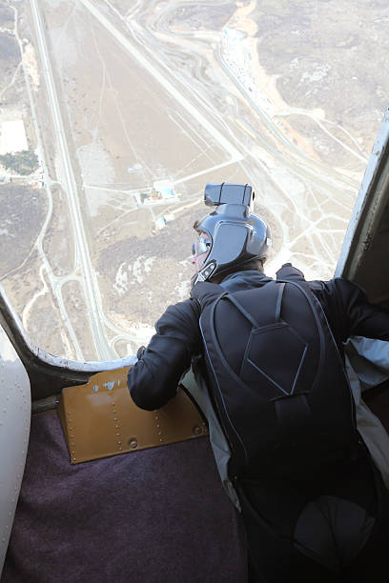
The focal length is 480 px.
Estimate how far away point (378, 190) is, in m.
1.330
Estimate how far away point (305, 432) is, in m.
1.145
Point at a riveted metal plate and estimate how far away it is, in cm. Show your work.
Pixel: (121, 419)
Edge pixels: (60, 415), (205, 425)
Size in the image = sqrt((205 - 60)**2 + (425 - 415)**2) = 145 px
Actual size ~ 47.6 cm
Distance from the camera = focal length * actual size / size in the image = 480 * 47.6 / 145 = 157.6 cm
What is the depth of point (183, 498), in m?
1.435
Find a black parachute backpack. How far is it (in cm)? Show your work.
Pixel: (275, 379)
Edge pixels: (244, 290), (311, 474)
Size in the image = sqrt((311 - 244)**2 + (474 - 290)**2) = 196 px
Actual size ~ 47.9 cm
Distance from the camera = focal length * actual size / size in the image = 480 * 47.9 / 196 = 117.3 cm
